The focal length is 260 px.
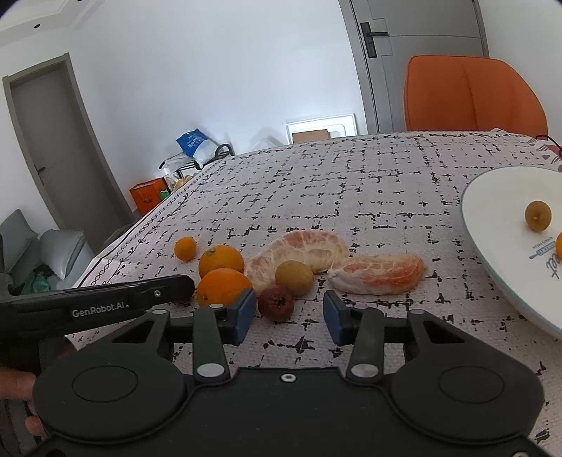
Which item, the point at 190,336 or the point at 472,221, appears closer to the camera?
the point at 190,336

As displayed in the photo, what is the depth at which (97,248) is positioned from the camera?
2112mm

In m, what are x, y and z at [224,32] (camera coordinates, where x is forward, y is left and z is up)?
(1.363, 0.442, 1.363)

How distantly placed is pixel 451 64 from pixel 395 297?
0.749m

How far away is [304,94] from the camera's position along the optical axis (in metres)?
1.540

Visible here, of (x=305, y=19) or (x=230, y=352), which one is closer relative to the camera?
(x=230, y=352)

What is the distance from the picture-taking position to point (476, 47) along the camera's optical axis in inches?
38.31

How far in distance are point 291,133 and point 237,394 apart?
1.797 m

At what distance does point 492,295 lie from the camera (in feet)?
0.445

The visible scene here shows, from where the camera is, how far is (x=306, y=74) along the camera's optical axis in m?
1.449

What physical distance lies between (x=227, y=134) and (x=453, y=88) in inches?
64.93

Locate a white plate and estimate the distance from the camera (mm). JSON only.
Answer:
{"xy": [492, 225], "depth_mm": 165}

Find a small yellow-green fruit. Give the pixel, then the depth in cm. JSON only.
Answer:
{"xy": [294, 278], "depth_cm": 18.3}

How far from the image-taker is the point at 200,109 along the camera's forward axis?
1773mm

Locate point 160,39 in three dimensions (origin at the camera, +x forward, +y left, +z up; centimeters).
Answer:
(143.6, 99.5, 149.2)

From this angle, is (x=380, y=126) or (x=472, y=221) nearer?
(x=472, y=221)

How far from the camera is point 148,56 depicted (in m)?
1.533

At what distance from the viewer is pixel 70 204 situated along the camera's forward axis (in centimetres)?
182.0

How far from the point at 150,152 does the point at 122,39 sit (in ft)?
3.773
